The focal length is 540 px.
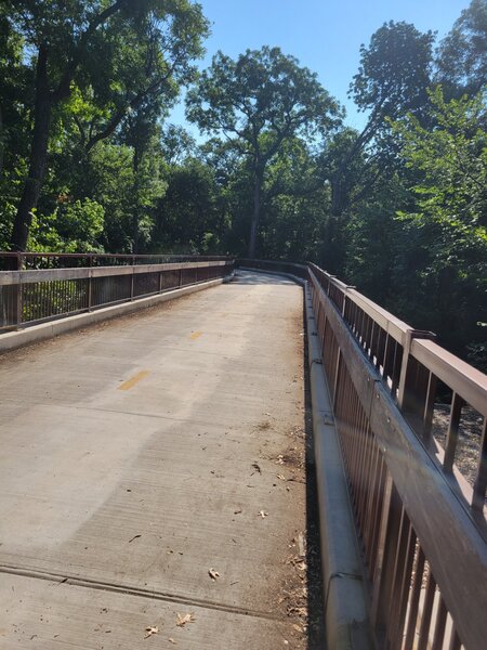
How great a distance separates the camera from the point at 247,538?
3.66m

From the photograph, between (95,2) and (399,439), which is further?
(95,2)

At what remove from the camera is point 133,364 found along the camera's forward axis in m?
8.25

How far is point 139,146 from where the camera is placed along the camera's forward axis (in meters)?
37.4

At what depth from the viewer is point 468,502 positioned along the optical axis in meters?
1.62

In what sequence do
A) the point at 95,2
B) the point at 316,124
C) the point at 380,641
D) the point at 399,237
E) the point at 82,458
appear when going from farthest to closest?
1. the point at 316,124
2. the point at 399,237
3. the point at 95,2
4. the point at 82,458
5. the point at 380,641

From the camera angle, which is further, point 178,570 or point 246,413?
point 246,413

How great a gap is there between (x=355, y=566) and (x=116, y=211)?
3082cm

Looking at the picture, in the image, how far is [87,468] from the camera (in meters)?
4.51

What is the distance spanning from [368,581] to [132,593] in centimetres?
130

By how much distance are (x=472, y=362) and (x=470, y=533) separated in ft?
54.3

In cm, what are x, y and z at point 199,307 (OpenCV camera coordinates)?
(-136, -55, 1667)

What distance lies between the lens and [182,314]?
1445 cm

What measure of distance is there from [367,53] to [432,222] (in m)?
40.4

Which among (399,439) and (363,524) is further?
(363,524)

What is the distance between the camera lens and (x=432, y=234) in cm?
2042

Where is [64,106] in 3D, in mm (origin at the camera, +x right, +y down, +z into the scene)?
(-6820, -8304, 20438)

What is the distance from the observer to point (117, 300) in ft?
43.6

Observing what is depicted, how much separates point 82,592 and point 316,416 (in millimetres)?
3242

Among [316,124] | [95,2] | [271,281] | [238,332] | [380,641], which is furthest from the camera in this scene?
[316,124]

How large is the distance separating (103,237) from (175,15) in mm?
14861

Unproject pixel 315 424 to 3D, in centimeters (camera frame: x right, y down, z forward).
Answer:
(75, 104, 562)

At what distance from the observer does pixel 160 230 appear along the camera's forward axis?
2180 inches
